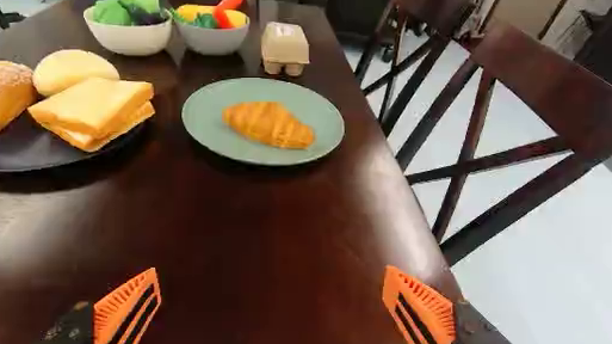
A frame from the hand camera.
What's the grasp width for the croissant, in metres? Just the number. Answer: 0.065
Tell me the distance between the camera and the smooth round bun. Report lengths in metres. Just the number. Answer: 0.406
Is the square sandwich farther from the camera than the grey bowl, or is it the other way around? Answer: grey bowl
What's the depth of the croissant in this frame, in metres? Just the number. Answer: 0.401
